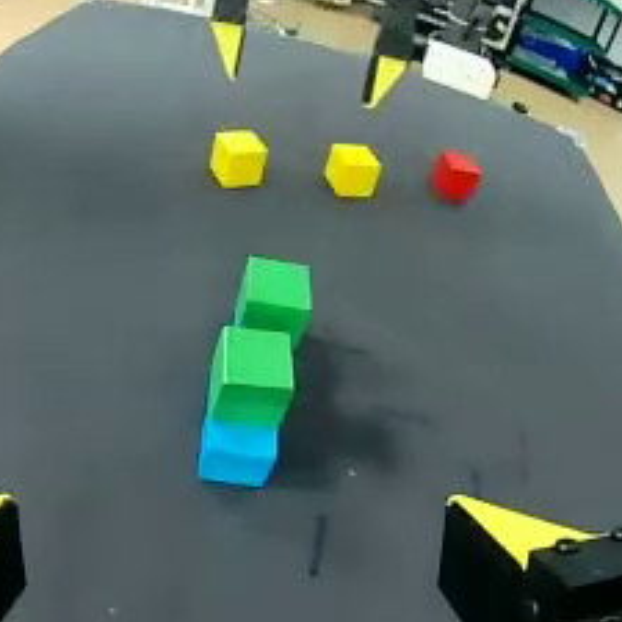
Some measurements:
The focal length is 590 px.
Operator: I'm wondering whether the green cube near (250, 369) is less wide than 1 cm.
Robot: no
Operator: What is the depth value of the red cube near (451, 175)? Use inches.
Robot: ~18.4 in
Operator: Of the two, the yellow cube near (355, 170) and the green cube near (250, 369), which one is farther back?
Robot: the yellow cube
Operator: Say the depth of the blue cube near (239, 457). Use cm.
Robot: ~24.4 cm
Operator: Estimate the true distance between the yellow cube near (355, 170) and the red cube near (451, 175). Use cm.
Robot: ~9.8 cm
